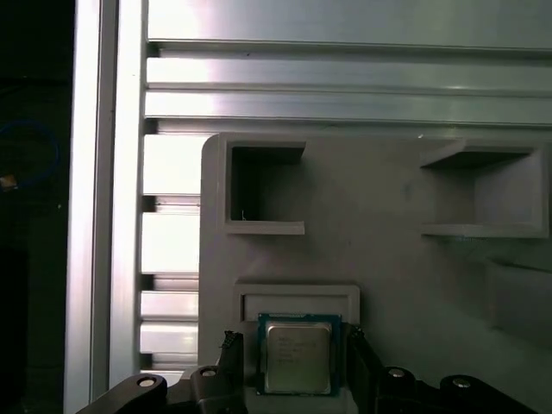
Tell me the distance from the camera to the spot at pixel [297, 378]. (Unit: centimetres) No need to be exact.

15 centimeters

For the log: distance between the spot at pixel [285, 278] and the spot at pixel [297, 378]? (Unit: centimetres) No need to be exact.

4 centimeters

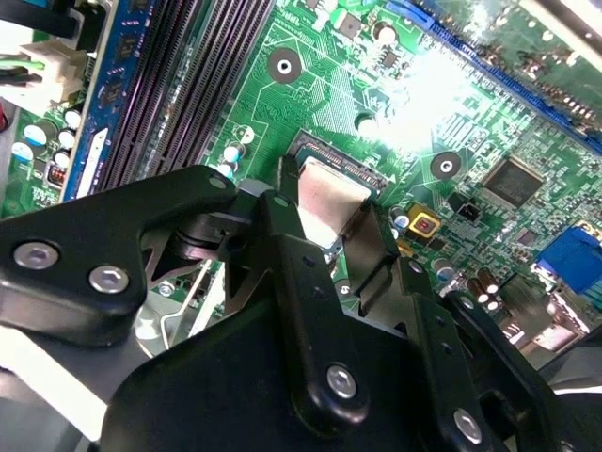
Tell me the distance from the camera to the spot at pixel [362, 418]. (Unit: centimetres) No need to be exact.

6 centimeters

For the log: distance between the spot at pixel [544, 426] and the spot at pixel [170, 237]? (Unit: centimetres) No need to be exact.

10 centimeters

